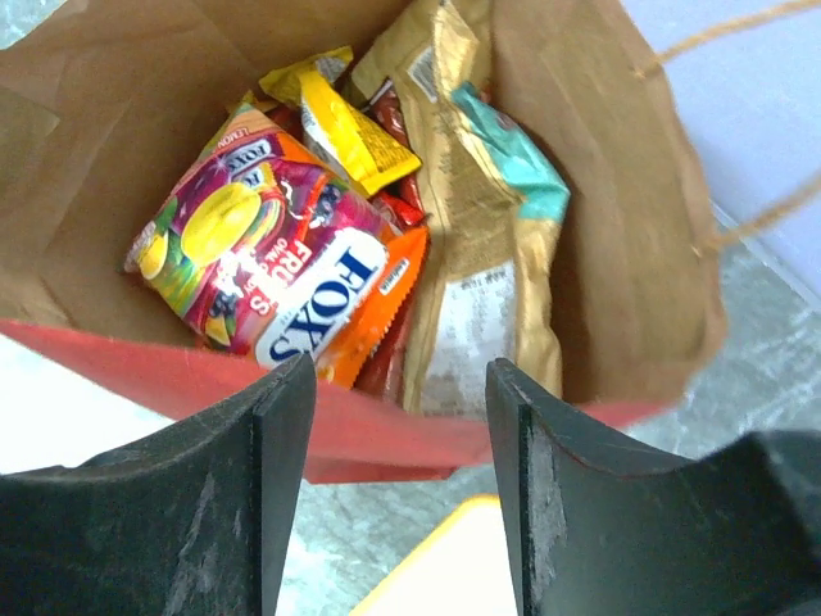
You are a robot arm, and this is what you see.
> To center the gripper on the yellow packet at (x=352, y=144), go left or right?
left
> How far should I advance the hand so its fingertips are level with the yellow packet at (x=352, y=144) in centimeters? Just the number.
18.3
